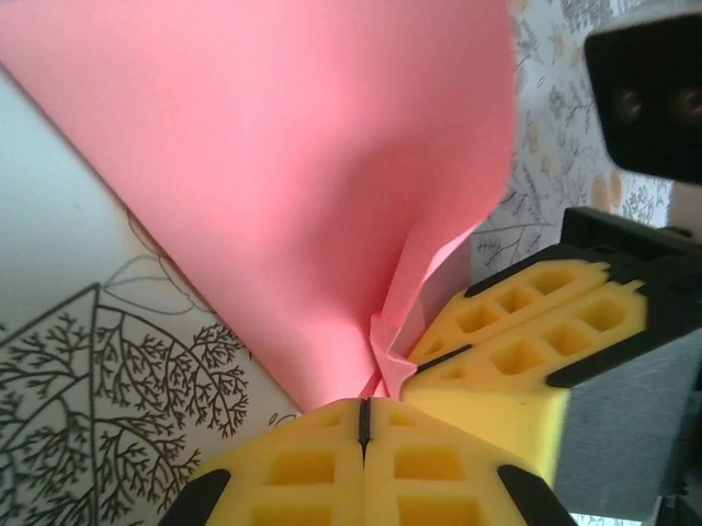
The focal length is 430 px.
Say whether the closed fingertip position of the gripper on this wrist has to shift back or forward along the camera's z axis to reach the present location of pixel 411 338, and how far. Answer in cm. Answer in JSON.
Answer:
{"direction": "forward", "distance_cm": 3.6}

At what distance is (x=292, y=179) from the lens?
0.10 m

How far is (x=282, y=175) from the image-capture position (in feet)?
0.32

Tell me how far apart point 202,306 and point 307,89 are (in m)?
0.05

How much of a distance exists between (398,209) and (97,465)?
0.255ft

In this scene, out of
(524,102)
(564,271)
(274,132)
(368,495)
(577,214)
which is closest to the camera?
(368,495)

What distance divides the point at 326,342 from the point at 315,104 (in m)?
0.06

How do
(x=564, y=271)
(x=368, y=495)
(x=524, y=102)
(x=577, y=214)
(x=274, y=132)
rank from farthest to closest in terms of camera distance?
1. (x=524, y=102)
2. (x=577, y=214)
3. (x=564, y=271)
4. (x=274, y=132)
5. (x=368, y=495)

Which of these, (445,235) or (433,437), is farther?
(445,235)

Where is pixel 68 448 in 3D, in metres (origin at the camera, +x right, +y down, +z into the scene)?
(-0.046, 0.030, 0.067)

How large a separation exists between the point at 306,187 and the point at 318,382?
47mm

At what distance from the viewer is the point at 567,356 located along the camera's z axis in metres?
0.10

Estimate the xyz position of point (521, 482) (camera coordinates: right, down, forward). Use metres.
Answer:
(0.023, 0.030, 0.058)

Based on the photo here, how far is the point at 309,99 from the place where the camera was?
91 millimetres

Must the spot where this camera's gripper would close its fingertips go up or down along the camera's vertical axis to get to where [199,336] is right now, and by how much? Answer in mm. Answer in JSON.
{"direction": "up", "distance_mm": 20}

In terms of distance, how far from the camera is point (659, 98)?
10.1cm

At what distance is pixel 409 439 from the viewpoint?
0.07 m

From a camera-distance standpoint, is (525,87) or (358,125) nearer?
(358,125)

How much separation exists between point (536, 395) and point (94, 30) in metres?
0.11

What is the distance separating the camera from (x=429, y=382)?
0.10m

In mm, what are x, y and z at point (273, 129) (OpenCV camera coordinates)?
(-18, -29, 94)

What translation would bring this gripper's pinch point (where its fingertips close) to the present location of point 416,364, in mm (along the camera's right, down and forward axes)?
(15, -8, 20)

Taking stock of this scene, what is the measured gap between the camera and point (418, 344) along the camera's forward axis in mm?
122

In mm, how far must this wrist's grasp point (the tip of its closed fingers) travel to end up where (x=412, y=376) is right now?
22

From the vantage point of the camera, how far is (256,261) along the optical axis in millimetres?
92

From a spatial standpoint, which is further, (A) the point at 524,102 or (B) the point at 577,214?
(A) the point at 524,102
